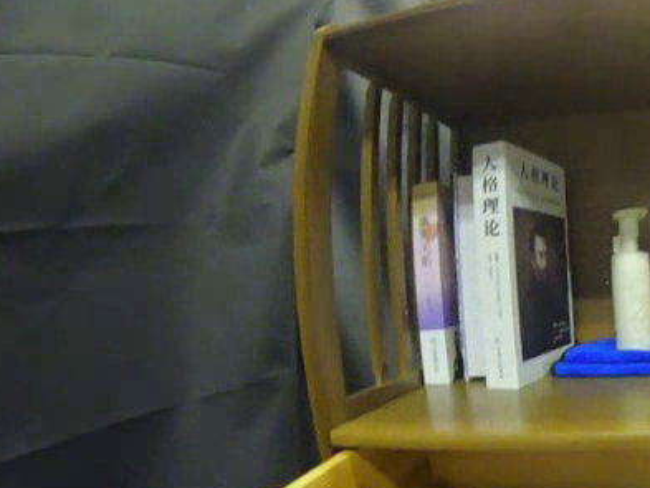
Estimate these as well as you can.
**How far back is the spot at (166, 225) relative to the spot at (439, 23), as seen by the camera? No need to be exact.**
577 millimetres

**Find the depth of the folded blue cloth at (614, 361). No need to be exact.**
451 millimetres

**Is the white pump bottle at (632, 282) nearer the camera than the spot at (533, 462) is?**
No

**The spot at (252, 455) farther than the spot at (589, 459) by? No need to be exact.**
574 millimetres

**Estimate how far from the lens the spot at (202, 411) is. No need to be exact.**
938 millimetres

